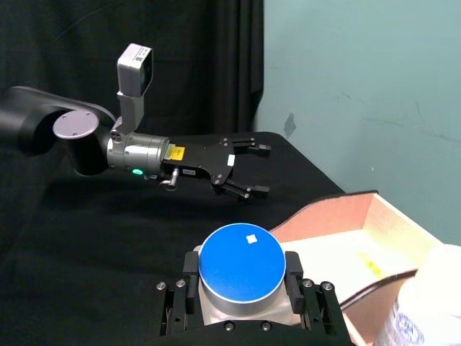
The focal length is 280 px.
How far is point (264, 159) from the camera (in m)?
0.72
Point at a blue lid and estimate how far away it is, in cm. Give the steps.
Position in the image: (242, 257)
Edges: (199, 263), (284, 263)
Apparent size = 284 - 199 = 85 px
Real size ≈ 4.4 cm
Depth = focal length × real size / apparent size = 280 × 4.4 / 85 = 14.5 cm
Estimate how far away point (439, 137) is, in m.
0.39
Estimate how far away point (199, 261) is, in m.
0.15
